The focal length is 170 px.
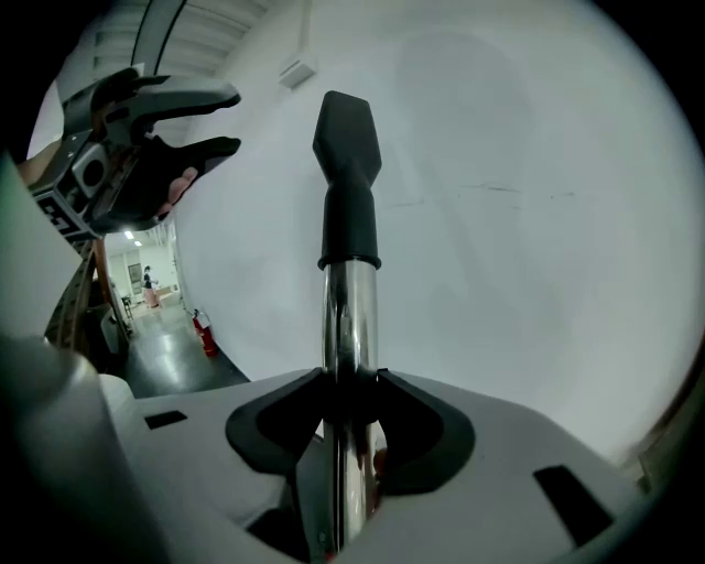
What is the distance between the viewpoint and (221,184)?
0.529 meters

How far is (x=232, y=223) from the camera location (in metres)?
0.515

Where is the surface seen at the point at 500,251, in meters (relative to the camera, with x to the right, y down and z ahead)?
(0.197, -0.041, 0.175)

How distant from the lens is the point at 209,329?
1.116 meters

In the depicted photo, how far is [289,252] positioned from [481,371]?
46.1cm

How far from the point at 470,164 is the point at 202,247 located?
4.111 ft

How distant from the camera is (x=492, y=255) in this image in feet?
0.596

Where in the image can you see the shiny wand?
(347, 332)

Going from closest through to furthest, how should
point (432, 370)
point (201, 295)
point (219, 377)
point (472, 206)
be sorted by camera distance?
1. point (472, 206)
2. point (432, 370)
3. point (219, 377)
4. point (201, 295)

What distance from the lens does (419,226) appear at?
0.226m

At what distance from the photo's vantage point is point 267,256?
1.424ft

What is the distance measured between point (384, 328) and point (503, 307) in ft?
0.642

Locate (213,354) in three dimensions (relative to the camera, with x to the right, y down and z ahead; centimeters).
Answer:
(-114.4, 59.3, 106.8)

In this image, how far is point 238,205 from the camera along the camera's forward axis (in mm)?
476

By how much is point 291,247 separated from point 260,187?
0.710 ft

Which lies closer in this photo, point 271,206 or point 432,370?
point 432,370

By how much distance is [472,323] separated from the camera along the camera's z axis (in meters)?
0.214

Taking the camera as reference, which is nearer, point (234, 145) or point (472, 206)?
point (234, 145)
